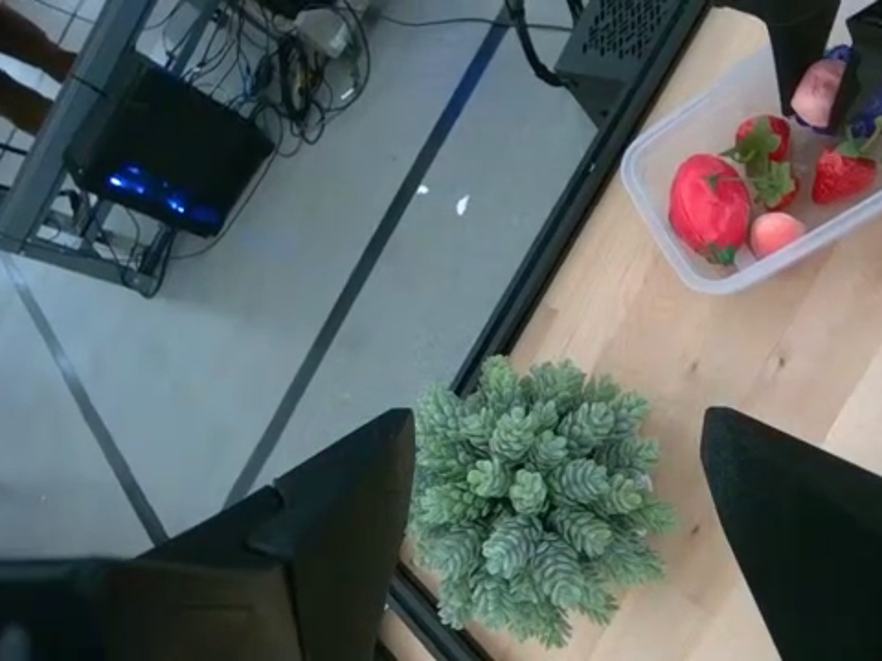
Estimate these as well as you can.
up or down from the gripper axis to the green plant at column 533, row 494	down
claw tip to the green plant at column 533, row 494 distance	16 cm
